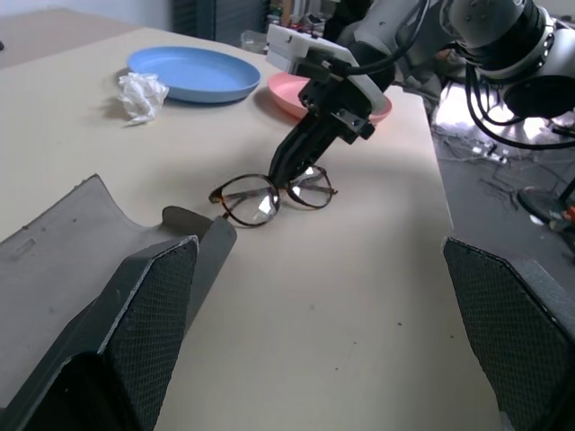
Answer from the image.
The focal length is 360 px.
Query: Calculate the distance from the spot at pixel [376, 48] to the spot at pixel [101, 190]. I need it in inches. Reply in plain English.
Result: The Euclidean distance from the spot at pixel [376, 48] to the spot at pixel [101, 190] measures 9.7 inches.
Query: Need to know the nearer one: the spot at pixel [376, 48] or the spot at pixel [410, 391]. Reply in plain English.
Result: In the comparison between the spot at pixel [376, 48] and the spot at pixel [410, 391], the closer to the camera is the spot at pixel [410, 391].
Query: Say how far the spot at pixel [344, 105] is from the spot at pixel [140, 345]. I need it in inches. Reply in plain English.
Result: The actual distance between the spot at pixel [344, 105] and the spot at pixel [140, 345] is close to 10.1 inches.
Query: closer one? the spot at pixel [140, 345] / the spot at pixel [344, 105]
Reply in plain English.
Result: Of the spot at pixel [140, 345] and the spot at pixel [344, 105], the camera is closer to the spot at pixel [140, 345].
Query: Length of the straight line joining the spot at pixel [333, 116] and the spot at pixel [410, 391], in inches? Reply in plain English.
Result: The vector from the spot at pixel [333, 116] to the spot at pixel [410, 391] has a length of 8.1 inches.
